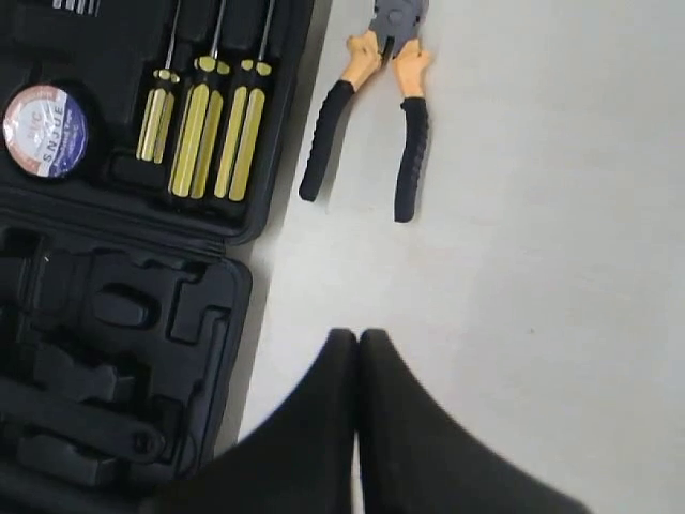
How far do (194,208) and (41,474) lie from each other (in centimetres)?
17.6

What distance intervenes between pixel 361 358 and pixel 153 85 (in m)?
0.254

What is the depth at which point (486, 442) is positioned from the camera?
29.7cm

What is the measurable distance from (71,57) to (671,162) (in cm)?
34.0

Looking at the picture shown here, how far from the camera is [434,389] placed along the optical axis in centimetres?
30.1

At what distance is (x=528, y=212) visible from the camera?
29.4 cm

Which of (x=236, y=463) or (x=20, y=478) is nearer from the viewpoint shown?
(x=236, y=463)

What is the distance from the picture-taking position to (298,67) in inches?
11.52

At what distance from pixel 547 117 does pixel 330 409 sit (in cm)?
25.8

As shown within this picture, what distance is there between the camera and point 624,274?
11.34 inches

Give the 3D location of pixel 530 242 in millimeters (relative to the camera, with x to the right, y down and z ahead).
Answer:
(105, 4, 294)

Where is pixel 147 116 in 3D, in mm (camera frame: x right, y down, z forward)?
(-109, -67, 298)

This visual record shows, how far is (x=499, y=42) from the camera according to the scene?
29.6 centimetres

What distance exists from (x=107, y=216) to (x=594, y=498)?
0.310 metres

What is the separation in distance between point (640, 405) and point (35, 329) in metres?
0.349

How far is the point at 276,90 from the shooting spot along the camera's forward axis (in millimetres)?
290

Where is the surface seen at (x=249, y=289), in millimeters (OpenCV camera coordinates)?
(-52, 31, 301)

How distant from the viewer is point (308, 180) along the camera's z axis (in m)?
0.294

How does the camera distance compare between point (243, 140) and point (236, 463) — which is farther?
point (243, 140)

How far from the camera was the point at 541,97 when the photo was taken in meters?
0.293
